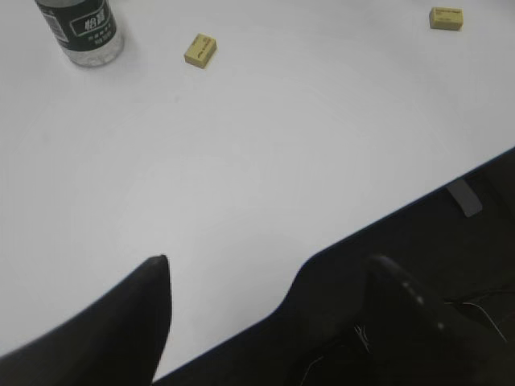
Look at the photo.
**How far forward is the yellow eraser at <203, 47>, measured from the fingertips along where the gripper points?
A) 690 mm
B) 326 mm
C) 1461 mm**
B)

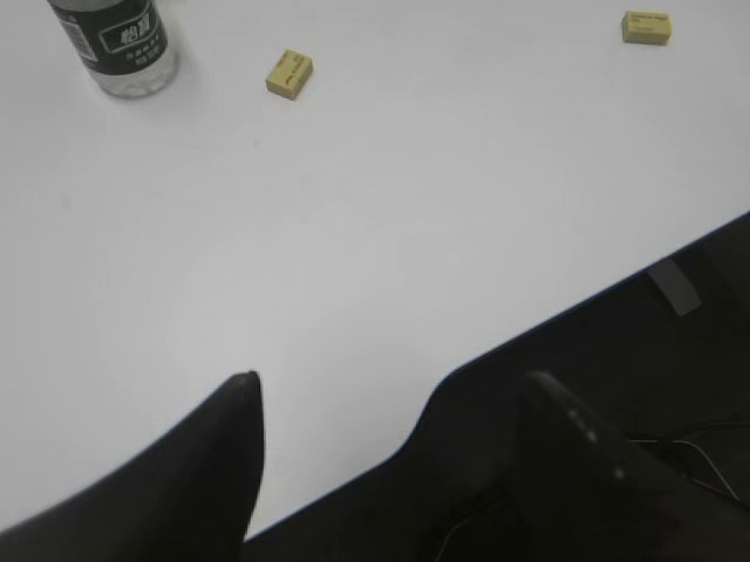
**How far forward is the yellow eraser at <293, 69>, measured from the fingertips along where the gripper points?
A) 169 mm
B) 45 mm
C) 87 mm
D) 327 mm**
D)

